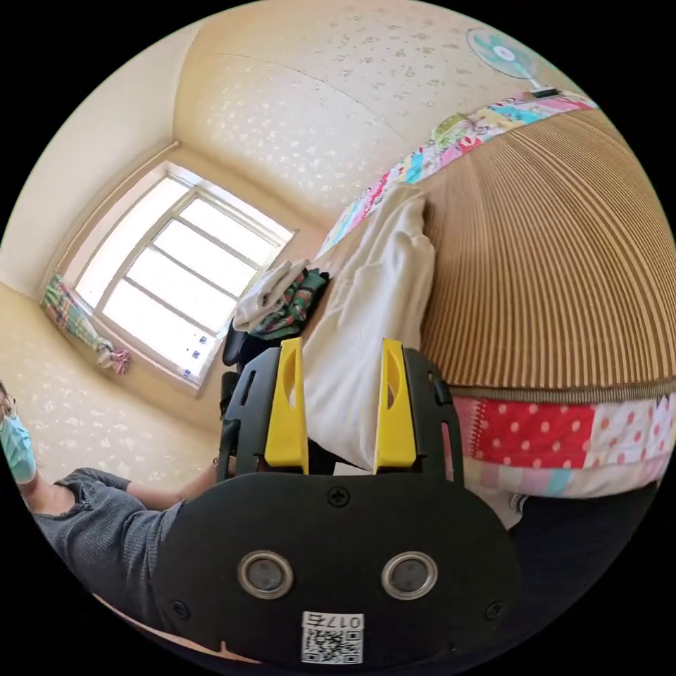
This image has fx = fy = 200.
Input: What's the camera depth reading for the point at <360, 220>?
Output: 95.2 cm
Input: please estimate depth for the point at <231, 260>
Output: 176.9 cm
Input: Need depth of the point at <249, 310> from the camera.
Output: 65.4 cm
Input: Distance of the point at <181, 401> from the lens?
Output: 137.7 cm
Input: Let me know whether the point at <389, 173> is farther from the camera than 300 cm. (yes/no)
Output: no
Input: Distance between the point at <468, 299> and the point at <231, 260> please
Output: 218.2 cm
